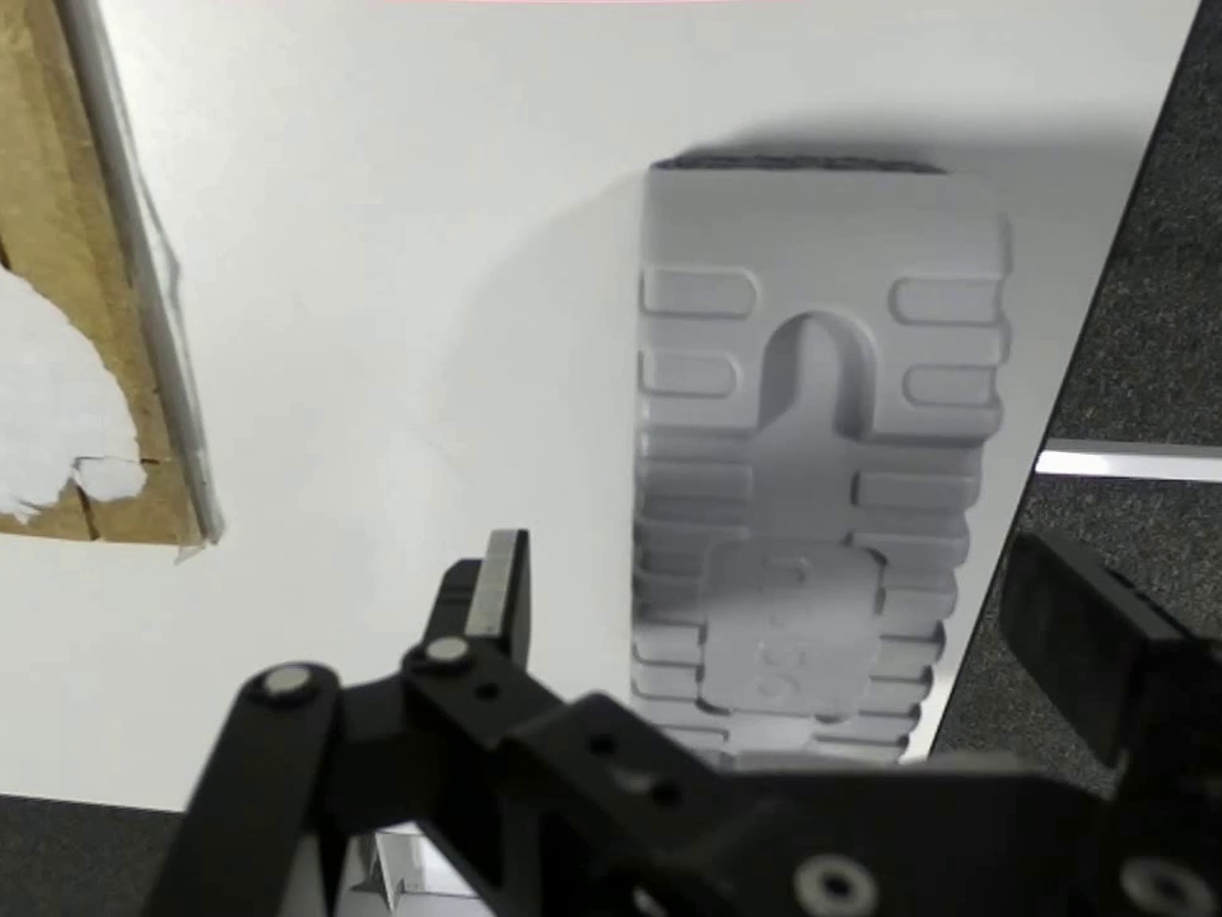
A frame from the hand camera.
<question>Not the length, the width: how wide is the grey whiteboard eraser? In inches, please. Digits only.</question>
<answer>2.1</answer>
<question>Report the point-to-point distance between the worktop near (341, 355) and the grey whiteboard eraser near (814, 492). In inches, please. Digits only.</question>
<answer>4.3</answer>
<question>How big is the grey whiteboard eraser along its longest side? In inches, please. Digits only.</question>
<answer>4.2</answer>
